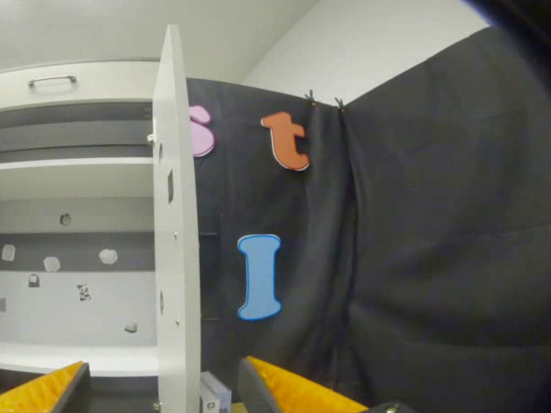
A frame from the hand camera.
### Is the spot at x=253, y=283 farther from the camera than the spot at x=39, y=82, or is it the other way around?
The spot at x=253, y=283.

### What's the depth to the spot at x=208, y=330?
Roughly 81.3 cm.

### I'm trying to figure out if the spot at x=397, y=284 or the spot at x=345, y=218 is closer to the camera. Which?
The spot at x=397, y=284.

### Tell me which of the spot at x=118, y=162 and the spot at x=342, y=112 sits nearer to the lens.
The spot at x=118, y=162.

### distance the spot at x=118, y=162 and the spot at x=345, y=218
Roughly 92.3 cm.

